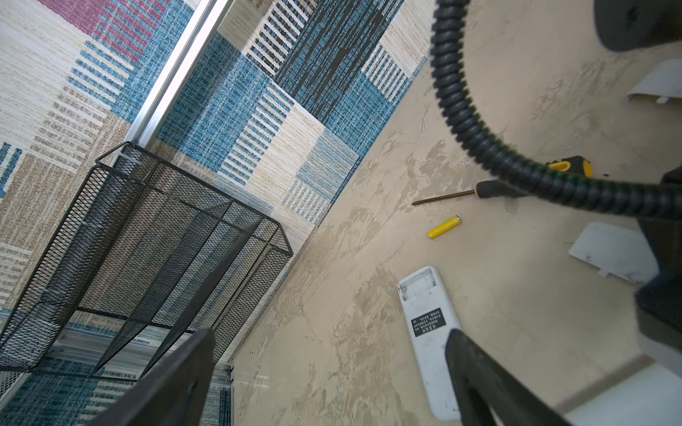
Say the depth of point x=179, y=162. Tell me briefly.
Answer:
The distance between the lens and point x=179, y=162 is 47.5 cm.
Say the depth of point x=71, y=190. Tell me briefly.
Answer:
The distance between the lens and point x=71, y=190 is 42.3 cm.
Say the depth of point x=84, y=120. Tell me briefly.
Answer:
The distance between the lens and point x=84, y=120 is 39.9 cm.
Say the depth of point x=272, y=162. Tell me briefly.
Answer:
The distance between the lens and point x=272, y=162 is 53.7 cm.
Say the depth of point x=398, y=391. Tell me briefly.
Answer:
The distance between the lens and point x=398, y=391 is 26.5 cm.
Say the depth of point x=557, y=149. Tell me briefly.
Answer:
The distance between the lens and point x=557, y=149 is 25.3 cm.
